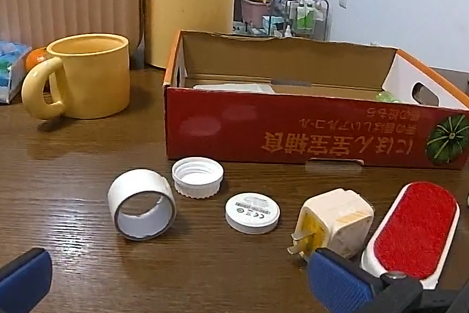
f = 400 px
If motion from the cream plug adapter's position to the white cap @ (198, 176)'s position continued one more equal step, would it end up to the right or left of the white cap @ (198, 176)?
left

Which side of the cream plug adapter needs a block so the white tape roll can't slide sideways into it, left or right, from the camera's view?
left

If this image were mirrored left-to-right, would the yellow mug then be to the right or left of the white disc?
right

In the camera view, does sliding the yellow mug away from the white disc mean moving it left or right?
left

